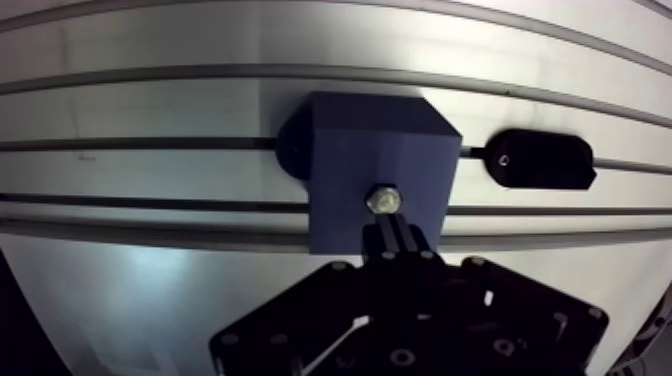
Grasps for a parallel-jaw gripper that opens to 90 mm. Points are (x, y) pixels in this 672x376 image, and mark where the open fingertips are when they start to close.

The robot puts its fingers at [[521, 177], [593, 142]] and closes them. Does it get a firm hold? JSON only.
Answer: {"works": false, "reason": "slips"}

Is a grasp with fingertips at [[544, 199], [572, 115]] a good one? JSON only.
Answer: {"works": true}

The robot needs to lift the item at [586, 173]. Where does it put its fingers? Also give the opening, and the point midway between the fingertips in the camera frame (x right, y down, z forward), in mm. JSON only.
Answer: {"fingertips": [[540, 190], [548, 124]], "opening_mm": 57, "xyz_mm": [171, -25, 258]}

